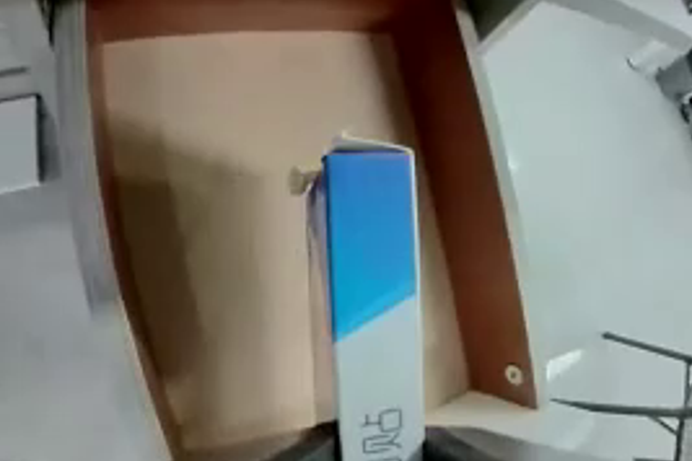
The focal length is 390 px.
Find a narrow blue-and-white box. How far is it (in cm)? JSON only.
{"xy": [366, 221], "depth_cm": 8.9}
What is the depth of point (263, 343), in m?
0.20
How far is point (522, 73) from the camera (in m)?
1.37
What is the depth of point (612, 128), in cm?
155.8
